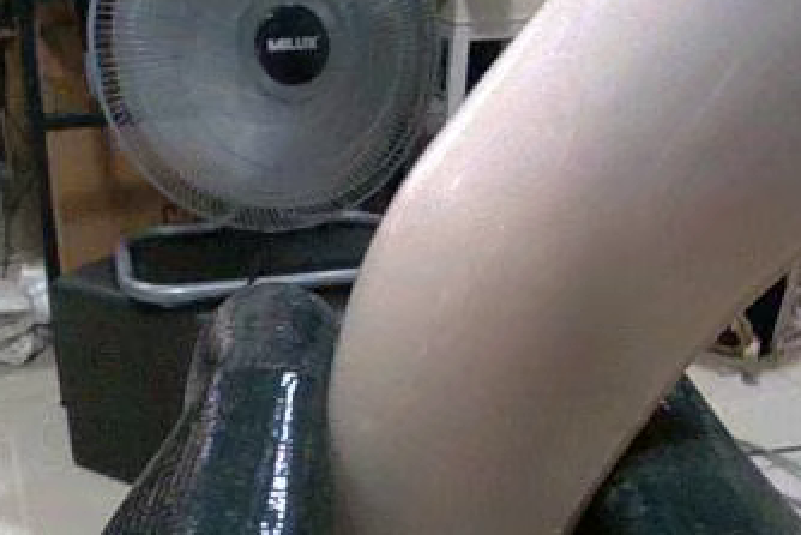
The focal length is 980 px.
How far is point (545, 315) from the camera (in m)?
0.06
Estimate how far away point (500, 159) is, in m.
0.06
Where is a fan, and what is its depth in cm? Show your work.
Position in the image: (262, 10)
Edges: (96, 92), (436, 46)
Apparent size = sqrt((436 - 96)^2 + (92 - 46)^2) = 343 px
Physical size ≈ 40.7 cm
Distance from the camera = focal length * physical size / apparent size = 980 * 40.7 / 343 = 116.3 cm
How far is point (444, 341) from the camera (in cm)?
6.2
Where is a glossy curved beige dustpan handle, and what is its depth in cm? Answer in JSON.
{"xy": [571, 183], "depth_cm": 5.9}
